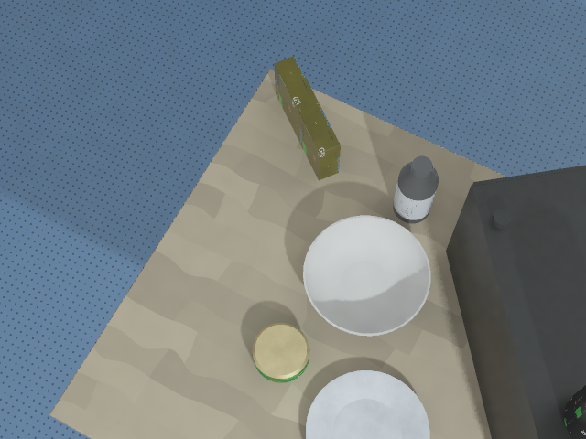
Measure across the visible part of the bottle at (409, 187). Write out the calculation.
Real size: about 5.7 cm
Edge pixels: (396, 184), (434, 194)
Size in the image = sqrt((434 - 396)^2 + (194 - 184)^2) = 39 px
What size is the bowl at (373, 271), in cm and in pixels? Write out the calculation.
Real size: about 19.0 cm
Edge pixels: (311, 303), (422, 247)
Size in the image = sqrt((422 - 311)^2 + (303 - 247)^2) = 124 px
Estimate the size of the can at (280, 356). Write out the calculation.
Real size: about 8.8 cm
Edge pixels: (280, 323), (280, 382)
Size in the image = 382 - 323 = 59 px
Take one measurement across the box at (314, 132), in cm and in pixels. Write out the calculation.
Real size: about 20.2 cm
Edge pixels: (279, 61), (335, 174)
Size in the image = sqrt((335 - 279)^2 + (174 - 61)^2) = 126 px
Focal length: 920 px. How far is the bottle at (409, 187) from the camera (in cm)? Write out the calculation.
Depth = focal length * real size / size in the image = 920 * 5.7 / 39 = 134.5 cm
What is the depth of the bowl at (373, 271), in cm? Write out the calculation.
Depth = focal length * real size / size in the image = 920 * 19.0 / 124 = 141.0 cm
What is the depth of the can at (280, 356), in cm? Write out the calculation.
Depth = focal length * real size / size in the image = 920 * 8.8 / 59 = 137.2 cm
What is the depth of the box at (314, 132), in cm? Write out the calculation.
Depth = focal length * real size / size in the image = 920 * 20.2 / 126 = 147.5 cm
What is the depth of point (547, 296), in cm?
116.6
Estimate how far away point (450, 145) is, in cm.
235.7
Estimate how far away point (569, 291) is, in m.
1.168
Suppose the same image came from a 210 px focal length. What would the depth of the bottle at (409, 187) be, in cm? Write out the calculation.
Depth = focal length * real size / size in the image = 210 * 5.7 / 39 = 30.7 cm
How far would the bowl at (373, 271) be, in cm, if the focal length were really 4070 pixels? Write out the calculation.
Depth = focal length * real size / size in the image = 4070 * 19.0 / 124 = 623.6 cm
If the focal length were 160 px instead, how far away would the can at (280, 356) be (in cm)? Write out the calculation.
Depth = focal length * real size / size in the image = 160 * 8.8 / 59 = 23.9 cm
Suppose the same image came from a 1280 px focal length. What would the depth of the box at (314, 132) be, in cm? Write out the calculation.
Depth = focal length * real size / size in the image = 1280 * 20.2 / 126 = 205.2 cm
